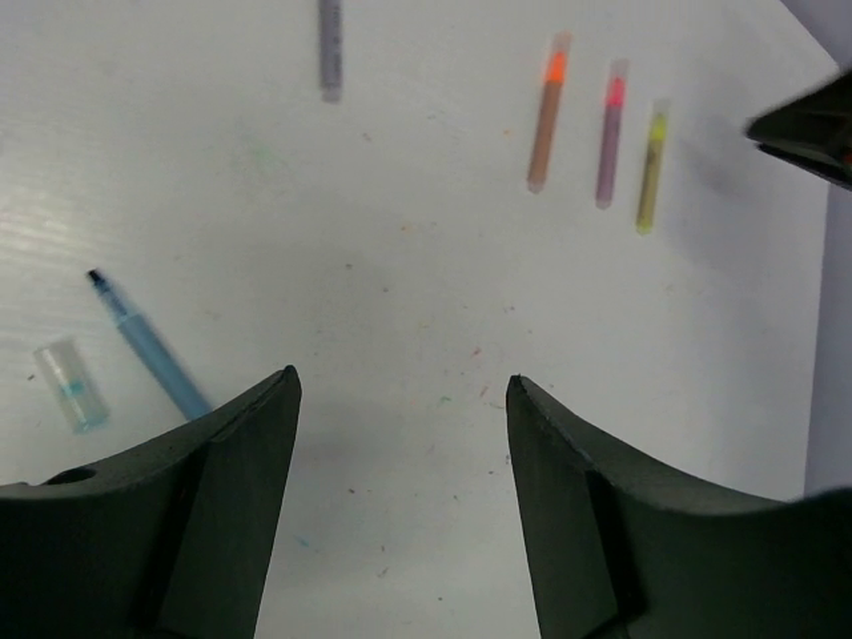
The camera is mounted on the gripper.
Q1. Robot, is the blue pen located at (x=131, y=322) under 40 cm from your finger tips?
A1. yes

Q2. In this image, how far are the gripper's fingertips from the purple pen located at (x=617, y=89)? Tell me briefly.
A2. Looks like 36.8 cm.

Q3. What's the horizontal offset of the yellow pen located at (x=658, y=133) from the tool tip in this view? Tell me briefly.
A3. Best guess: 20.3 cm to the right.

